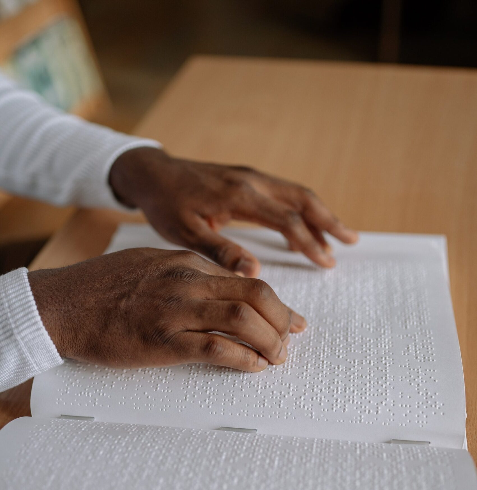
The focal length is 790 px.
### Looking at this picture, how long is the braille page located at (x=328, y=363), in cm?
around 28.0 centimeters

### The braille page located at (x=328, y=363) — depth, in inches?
around 20.6 inches

